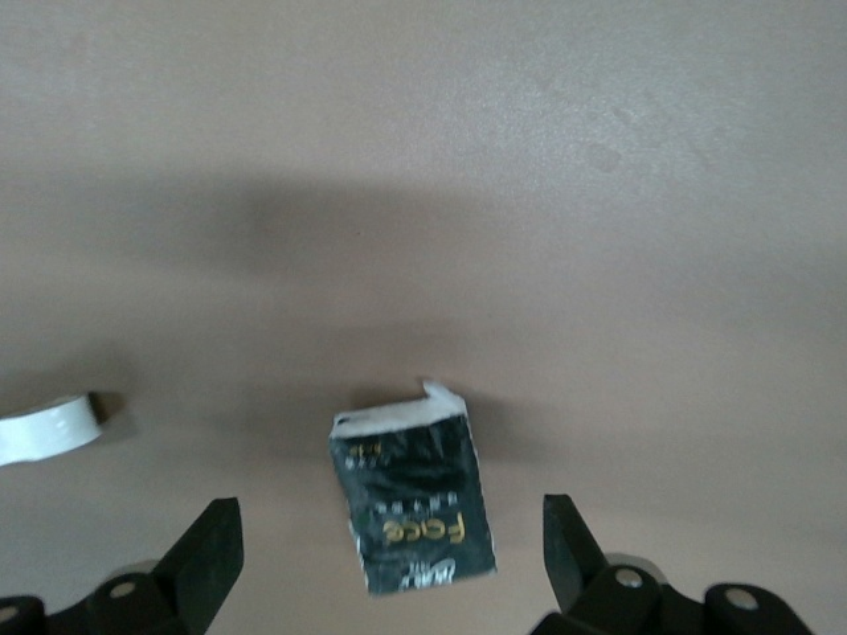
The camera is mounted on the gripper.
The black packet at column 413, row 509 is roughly 5 centimeters across.
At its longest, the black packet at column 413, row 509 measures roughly 7 centimeters.
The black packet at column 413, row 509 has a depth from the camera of 19 centimeters.
